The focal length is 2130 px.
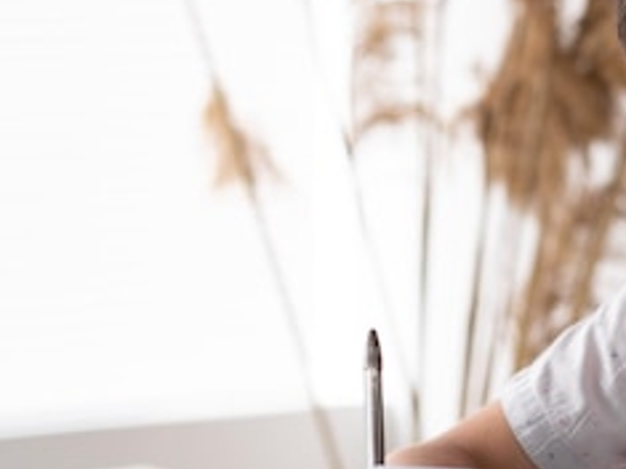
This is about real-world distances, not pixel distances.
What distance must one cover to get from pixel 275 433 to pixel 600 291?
2.02ft

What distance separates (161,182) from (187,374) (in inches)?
12.8

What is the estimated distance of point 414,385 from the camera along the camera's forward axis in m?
3.56

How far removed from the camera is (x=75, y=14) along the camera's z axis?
343cm

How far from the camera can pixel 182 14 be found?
355cm

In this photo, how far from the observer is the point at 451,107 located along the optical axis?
11.9 ft

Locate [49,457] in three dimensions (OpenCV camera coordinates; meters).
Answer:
(-0.41, 0.35, 3.35)

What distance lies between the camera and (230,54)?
363cm

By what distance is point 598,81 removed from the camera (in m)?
3.18

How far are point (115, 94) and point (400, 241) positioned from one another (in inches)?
23.0

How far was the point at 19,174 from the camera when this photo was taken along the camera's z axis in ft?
11.1

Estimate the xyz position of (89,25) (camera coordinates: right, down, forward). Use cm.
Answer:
(-35, -33, 344)

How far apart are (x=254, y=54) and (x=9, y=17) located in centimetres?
48

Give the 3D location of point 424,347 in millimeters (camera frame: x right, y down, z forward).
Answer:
(192, 194, 3649)

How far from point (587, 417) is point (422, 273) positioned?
5.60 feet

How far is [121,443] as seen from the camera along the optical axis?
3429mm

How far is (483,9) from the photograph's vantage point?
3.60 meters

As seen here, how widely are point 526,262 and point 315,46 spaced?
1.65ft
